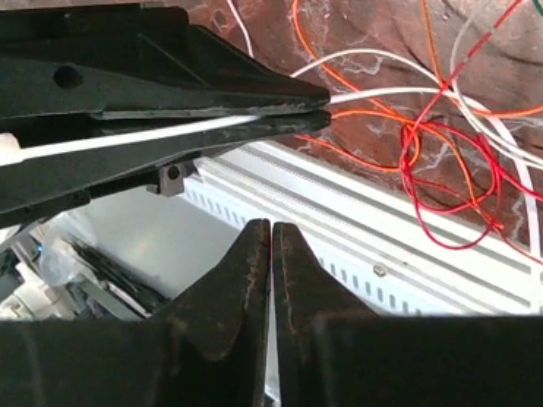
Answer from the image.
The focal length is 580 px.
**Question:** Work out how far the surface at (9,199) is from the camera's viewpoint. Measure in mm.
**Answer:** ~179 millimeters

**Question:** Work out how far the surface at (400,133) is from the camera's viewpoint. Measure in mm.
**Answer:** ~322 millimeters

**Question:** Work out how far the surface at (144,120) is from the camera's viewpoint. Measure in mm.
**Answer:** ~178 millimeters

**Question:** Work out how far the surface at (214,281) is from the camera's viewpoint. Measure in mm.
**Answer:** ~99 millimeters

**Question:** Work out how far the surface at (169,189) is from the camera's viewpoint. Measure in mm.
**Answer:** ~253 millimeters

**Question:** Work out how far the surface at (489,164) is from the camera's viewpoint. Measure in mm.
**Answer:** ~293 millimeters

